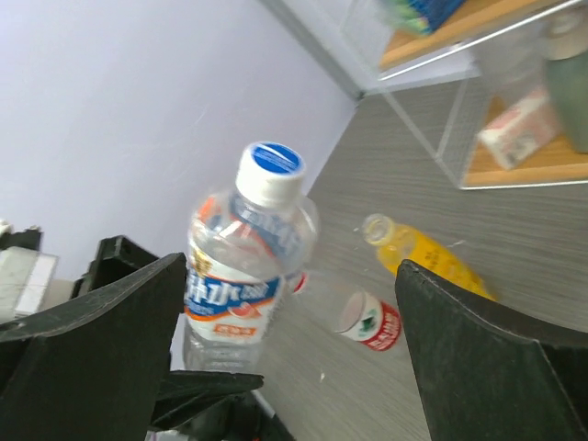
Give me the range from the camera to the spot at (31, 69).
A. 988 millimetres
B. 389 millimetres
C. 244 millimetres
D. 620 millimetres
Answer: D.
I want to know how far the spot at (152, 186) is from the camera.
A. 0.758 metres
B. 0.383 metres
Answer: A.
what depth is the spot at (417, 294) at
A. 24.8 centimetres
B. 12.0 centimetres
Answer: B.
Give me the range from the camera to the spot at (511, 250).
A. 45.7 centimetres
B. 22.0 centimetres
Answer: A.
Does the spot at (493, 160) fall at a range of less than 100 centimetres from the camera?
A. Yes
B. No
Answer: A.
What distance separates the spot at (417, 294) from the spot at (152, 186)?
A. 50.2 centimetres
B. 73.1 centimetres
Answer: B.
